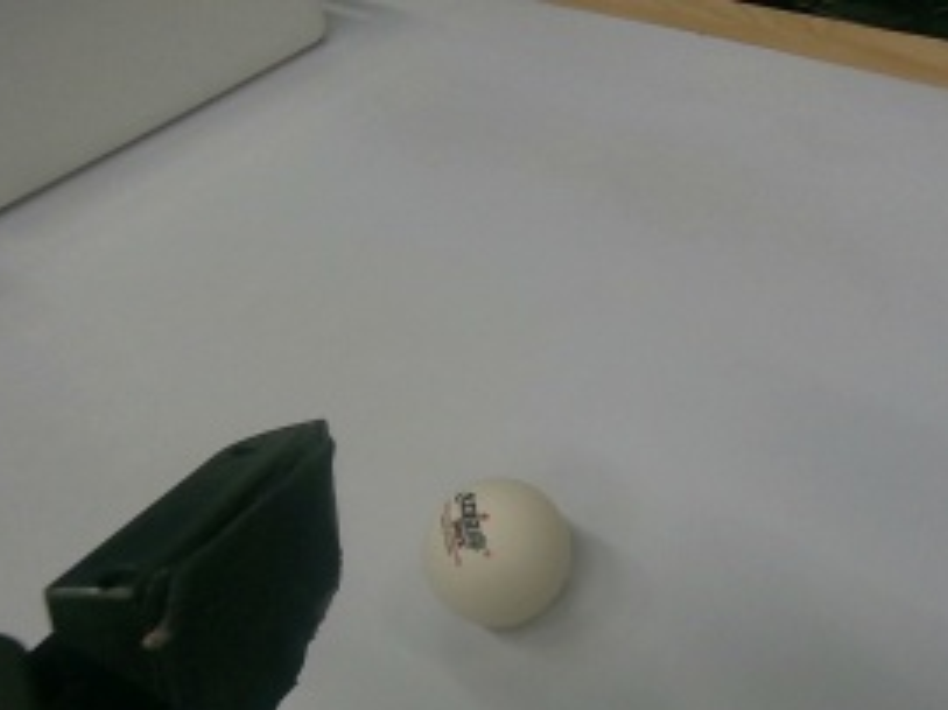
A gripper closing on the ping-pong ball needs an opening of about 1.5 inches.
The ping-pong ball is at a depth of 7.5 inches.
